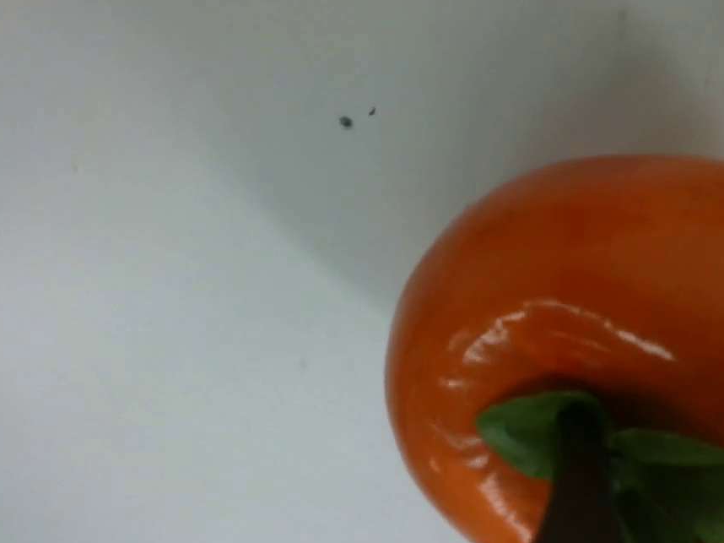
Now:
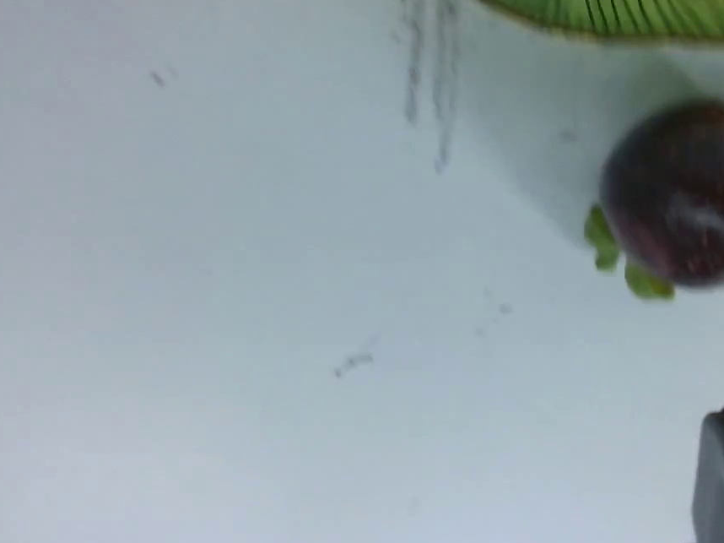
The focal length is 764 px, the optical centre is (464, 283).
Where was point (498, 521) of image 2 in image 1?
out of view
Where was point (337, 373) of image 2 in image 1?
out of view
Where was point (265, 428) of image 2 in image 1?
out of view
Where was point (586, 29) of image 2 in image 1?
out of view
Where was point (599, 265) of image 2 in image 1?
out of view
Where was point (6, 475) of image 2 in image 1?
out of view
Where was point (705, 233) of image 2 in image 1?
out of view
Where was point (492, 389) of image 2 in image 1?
out of view
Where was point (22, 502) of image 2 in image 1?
out of view
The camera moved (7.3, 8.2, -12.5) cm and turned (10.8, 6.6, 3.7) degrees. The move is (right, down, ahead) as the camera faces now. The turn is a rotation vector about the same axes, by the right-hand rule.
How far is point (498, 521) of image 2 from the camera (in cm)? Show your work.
In image 1: out of view, so can't triangulate
Depth ≈ 29.6 cm
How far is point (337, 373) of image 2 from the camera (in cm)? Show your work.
In image 1: out of view, so can't triangulate
Depth ≈ 29.8 cm
